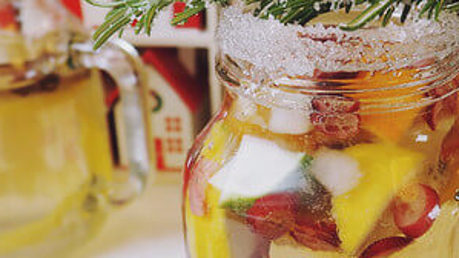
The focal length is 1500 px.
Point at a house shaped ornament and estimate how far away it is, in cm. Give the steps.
Location: (172, 108)
Edges: (168, 49), (177, 169)
Apparent span = √((177 − 168)² + (169 − 49)²) = 120 px
Real span ≈ 5.4 cm
Distance = focal length × real span / apparent span = 1500 × 5.4 / 120 = 67.5 cm
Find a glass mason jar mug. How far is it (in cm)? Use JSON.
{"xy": [358, 252], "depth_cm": 42.3}
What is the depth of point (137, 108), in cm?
59.4
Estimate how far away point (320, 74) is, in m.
0.41
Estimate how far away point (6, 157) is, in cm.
59.2
